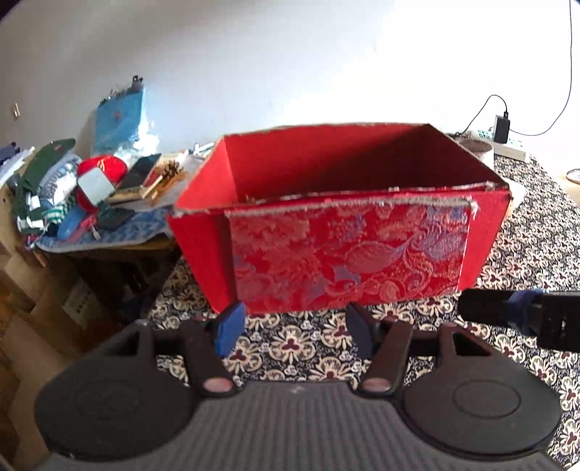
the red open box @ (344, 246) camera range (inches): 8.1
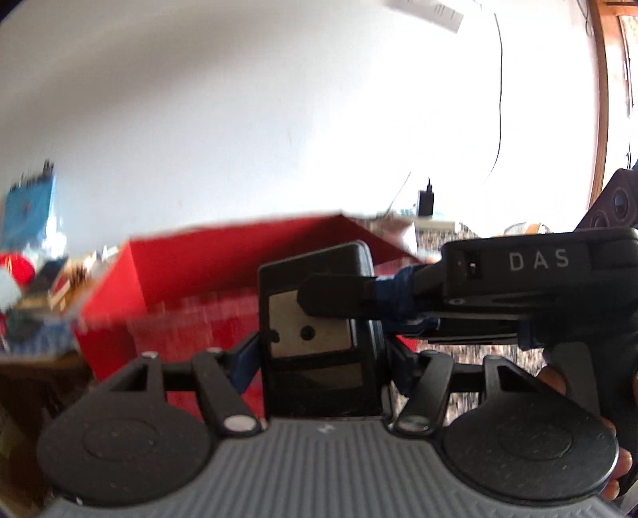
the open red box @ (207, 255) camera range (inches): 13.9
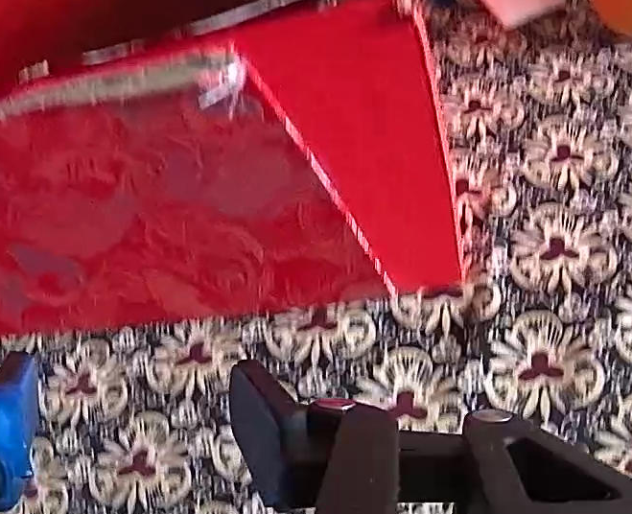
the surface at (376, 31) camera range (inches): 7.2
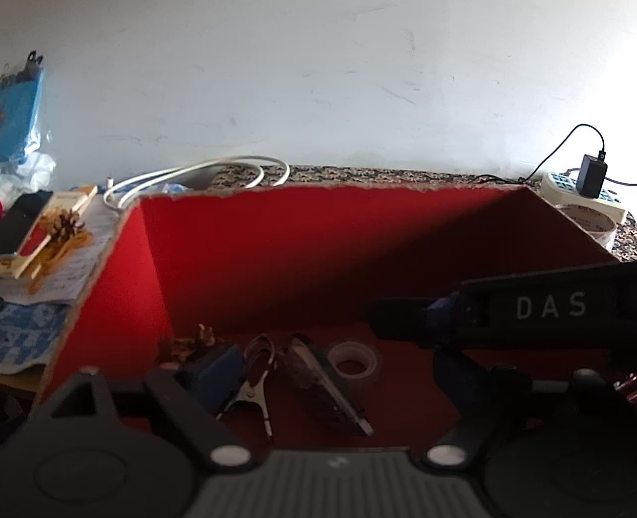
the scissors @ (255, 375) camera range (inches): 9.7
